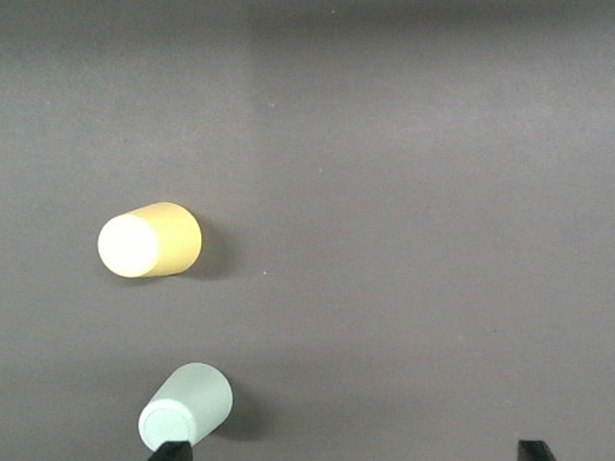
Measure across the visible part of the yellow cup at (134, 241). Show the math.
Real span ≈ 10.0 cm
Edges: (97, 245), (199, 235)
Span in the image = √((199 − 97)² + (245 − 235)²) = 102 px
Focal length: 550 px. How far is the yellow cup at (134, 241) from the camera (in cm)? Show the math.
Depth = focal length × real span / span in the image = 550 × 10.0 / 102 = 53.9 cm
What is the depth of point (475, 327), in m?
0.585
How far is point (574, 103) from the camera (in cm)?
55.2
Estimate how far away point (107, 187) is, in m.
0.572
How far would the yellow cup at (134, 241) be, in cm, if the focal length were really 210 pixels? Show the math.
Depth = focal length × real span / span in the image = 210 × 10.0 / 102 = 20.6 cm
